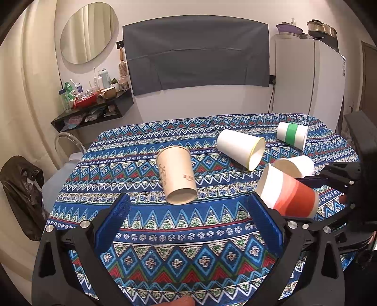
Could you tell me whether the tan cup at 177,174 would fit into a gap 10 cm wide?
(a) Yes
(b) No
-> a
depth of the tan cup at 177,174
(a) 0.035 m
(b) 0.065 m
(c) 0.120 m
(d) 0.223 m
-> d
